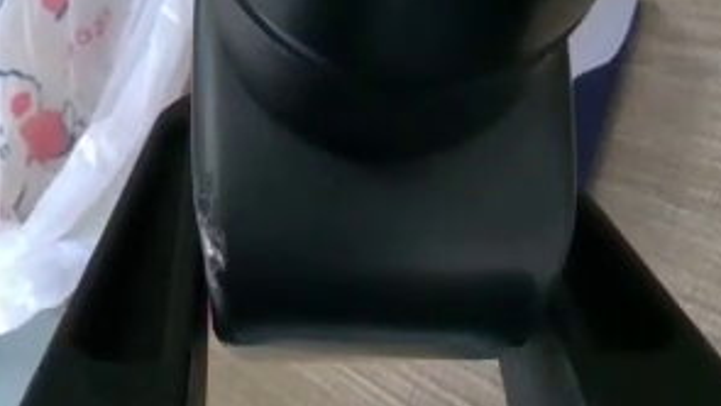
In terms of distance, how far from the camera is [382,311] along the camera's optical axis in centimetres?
8.4

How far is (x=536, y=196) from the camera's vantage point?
8.3 cm

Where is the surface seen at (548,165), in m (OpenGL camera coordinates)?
(0.019, 0.004, -0.083)

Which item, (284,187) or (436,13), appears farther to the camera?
(284,187)

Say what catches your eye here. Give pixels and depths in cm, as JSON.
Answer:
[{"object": "black bottle", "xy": [416, 13], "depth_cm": 5.3}, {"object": "scanner", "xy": [609, 52], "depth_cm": 25.9}]

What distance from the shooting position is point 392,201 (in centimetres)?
8.1

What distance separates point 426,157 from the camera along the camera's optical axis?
0.264ft

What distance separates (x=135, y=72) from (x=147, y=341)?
298mm

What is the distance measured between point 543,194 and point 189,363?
0.041 metres

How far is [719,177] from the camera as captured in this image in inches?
9.37

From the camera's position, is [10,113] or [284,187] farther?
[10,113]

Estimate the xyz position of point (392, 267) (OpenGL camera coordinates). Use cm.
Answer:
(0.3, -0.6, -8.1)

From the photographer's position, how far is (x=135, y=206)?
104 mm

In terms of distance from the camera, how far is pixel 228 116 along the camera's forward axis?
0.259 feet

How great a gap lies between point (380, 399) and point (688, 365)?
203 millimetres

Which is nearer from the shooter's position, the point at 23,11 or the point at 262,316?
the point at 262,316

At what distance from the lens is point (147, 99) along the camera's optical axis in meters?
0.368
